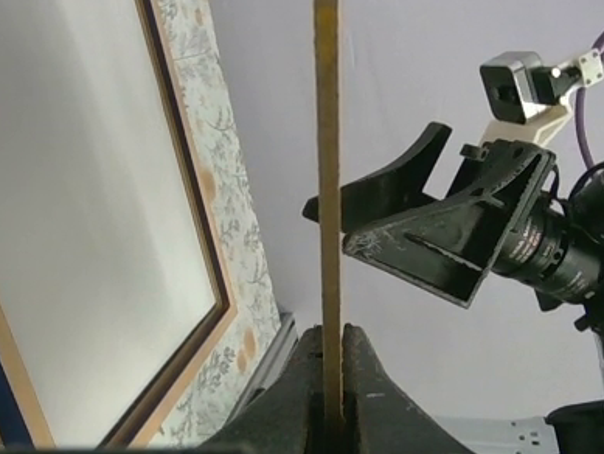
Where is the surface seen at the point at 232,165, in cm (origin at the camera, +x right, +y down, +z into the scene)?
(-8.9, -7.8, 80.0)

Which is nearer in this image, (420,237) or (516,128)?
(420,237)

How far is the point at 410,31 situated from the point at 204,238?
0.392 m

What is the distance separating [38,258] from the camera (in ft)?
1.324

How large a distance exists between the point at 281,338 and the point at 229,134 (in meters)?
0.300

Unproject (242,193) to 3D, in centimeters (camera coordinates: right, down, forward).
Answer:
(-7.8, -4.4, 82.6)

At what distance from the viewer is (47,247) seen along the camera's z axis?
16.37 inches

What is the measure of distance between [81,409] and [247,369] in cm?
33.0

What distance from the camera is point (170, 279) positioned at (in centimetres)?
57.9

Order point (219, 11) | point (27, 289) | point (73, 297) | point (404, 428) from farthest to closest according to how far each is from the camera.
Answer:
point (219, 11) → point (73, 297) → point (27, 289) → point (404, 428)

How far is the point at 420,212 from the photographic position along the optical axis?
34.1 centimetres

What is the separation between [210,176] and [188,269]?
14.4 centimetres

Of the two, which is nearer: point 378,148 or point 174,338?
point 174,338

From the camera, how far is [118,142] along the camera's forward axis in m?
0.526

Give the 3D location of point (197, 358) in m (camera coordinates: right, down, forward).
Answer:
(-0.098, 0.125, 0.580)

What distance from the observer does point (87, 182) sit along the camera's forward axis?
0.473 m

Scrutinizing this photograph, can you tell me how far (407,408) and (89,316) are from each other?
15.65 inches

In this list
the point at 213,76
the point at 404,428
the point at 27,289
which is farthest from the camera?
the point at 213,76

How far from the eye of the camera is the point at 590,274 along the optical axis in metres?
0.410

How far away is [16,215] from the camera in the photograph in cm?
39.1

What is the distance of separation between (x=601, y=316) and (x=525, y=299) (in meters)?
0.453

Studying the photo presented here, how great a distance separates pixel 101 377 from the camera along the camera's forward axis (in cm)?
45.0

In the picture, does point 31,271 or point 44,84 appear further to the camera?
point 44,84
